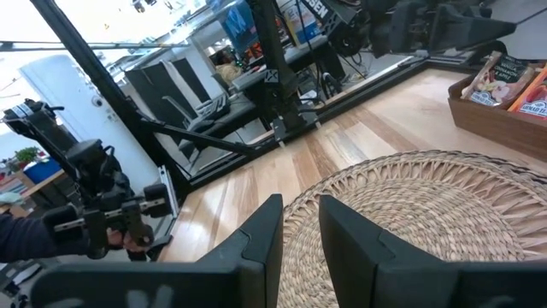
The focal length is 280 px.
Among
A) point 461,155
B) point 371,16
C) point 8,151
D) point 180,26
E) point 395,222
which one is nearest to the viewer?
point 395,222

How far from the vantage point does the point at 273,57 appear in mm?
646

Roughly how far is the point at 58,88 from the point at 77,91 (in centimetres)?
18.8

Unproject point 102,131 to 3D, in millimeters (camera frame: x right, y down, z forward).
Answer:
(-2222, -309, 3570)

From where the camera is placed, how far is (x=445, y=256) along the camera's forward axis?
257 mm

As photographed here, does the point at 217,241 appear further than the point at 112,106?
No

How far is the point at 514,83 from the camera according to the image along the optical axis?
342 millimetres

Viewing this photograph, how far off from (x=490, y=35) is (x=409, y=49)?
9.2cm

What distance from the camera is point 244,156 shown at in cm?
76.5

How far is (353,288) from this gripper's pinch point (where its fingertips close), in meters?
0.041

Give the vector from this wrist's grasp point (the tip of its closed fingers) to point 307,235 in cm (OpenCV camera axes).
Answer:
(3.5, 9.2, 27.3)

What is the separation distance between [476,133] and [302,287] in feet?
1.055

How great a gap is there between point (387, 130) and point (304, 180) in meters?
0.186

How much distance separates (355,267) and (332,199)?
3.2 centimetres

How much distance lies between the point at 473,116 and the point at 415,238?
0.687ft

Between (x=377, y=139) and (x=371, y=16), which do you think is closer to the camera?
(x=371, y=16)

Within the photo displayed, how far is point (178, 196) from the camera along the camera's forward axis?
2.535 feet

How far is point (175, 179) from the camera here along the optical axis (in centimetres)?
76.9

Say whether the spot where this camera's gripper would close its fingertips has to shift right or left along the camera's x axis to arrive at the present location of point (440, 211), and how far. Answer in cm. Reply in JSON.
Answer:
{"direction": "right", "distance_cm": 17.3}

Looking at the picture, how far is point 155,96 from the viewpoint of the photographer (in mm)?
3490

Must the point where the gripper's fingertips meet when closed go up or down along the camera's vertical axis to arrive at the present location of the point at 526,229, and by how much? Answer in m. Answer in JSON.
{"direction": "down", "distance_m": 0.047}

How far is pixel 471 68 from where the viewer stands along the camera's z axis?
1.776ft

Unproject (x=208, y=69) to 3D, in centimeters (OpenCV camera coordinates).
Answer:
(-107.9, -141.0, 457.3)

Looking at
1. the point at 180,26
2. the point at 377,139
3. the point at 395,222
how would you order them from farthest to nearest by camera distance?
1. the point at 180,26
2. the point at 377,139
3. the point at 395,222

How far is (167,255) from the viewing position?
54.2 cm

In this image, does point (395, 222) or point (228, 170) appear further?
point (228, 170)

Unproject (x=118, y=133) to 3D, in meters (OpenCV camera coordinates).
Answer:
(-2.091, -0.286, 3.697)
